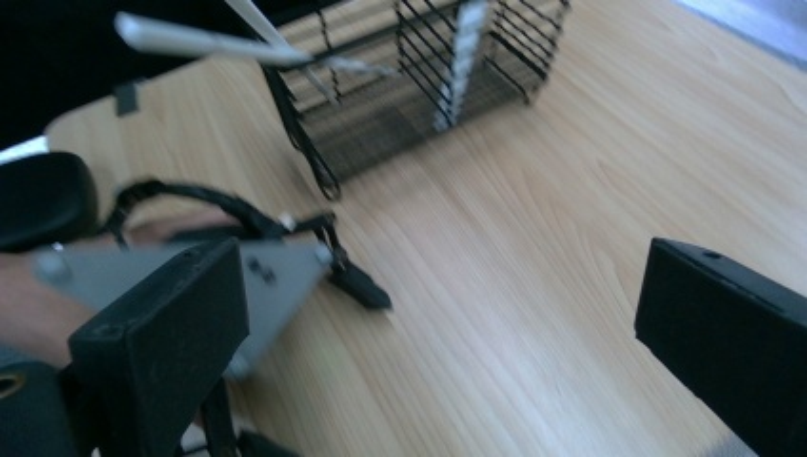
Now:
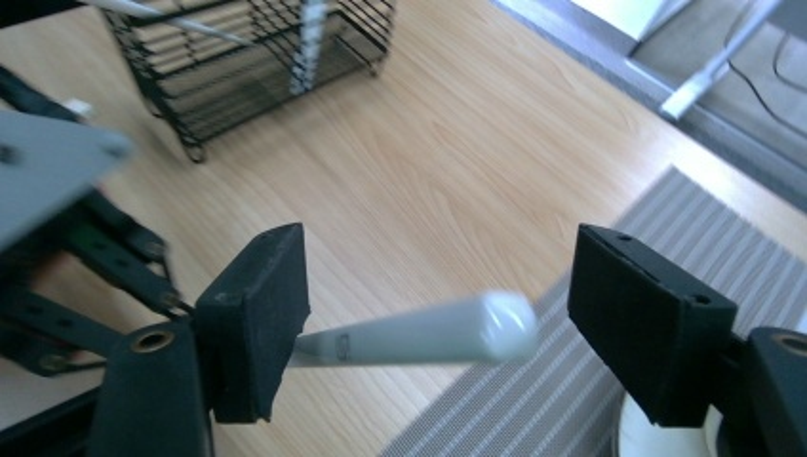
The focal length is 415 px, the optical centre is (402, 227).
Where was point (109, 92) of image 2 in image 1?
[260, 124]
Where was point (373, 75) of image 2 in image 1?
[528, 104]
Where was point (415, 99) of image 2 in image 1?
[577, 132]
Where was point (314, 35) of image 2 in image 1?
[465, 66]
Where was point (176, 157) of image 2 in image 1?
[312, 192]
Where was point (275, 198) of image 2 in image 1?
[407, 246]
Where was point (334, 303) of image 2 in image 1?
[465, 383]
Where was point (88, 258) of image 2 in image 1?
moved
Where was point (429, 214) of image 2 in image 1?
[589, 280]
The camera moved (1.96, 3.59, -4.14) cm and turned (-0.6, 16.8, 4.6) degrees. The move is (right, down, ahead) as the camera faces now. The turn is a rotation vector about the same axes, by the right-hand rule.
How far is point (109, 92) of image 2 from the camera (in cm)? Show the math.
In image 1: (260, 124)
Lens distortion: small
With the camera's turn undone = (260, 124) rotated by (0.6, -16.8, -4.6) degrees = (93, 121)
Disparity in y = 121 - 92 = 29 px
Pixels from centre = 121 - 227 = -106 px
Depth = (focal length * move down - pixels from centre * move ahead) / disparity = (415 * 3.59 - (-106) * (-4.14)) / 29 = (1489.85 - 438.84) / 29 = 1051.01 / 29 = 36.2 cm
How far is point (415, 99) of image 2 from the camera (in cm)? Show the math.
In image 1: (577, 132)
Lens distortion: small
With the camera's turn undone = (577, 132) rotated by (0.6, -16.8, -4.6) degrees = (439, 126)
Disparity in y = 126 - 99 = 27 px
Pixels from centre = 126 - 227 = -101 px
Depth = (focal length * move down - pixels from centre * move ahead) / disparity = (415 * 3.59 - (-101) * (-4.14)) / 27 = (1489.85 - 418.14) / 27 = 1071.71 / 27 = 39.7 cm
